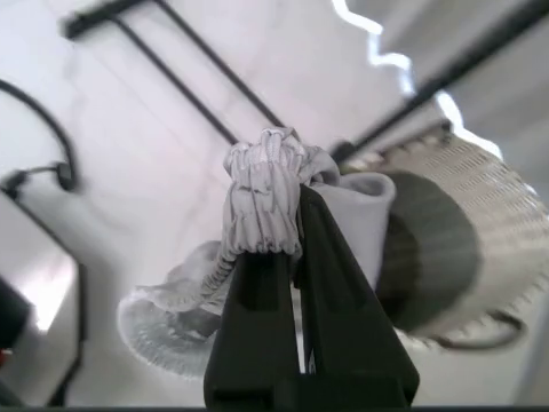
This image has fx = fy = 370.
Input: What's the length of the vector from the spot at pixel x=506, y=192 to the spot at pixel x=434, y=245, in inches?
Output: 8.9 inches
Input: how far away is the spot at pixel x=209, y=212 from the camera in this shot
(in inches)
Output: 37.5 inches
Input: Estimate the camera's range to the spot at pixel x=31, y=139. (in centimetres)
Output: 84.1 centimetres
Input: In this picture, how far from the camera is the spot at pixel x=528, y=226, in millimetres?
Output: 739 millimetres
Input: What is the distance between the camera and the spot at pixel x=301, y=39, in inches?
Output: 47.6 inches
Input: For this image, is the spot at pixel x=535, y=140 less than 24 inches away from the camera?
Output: no
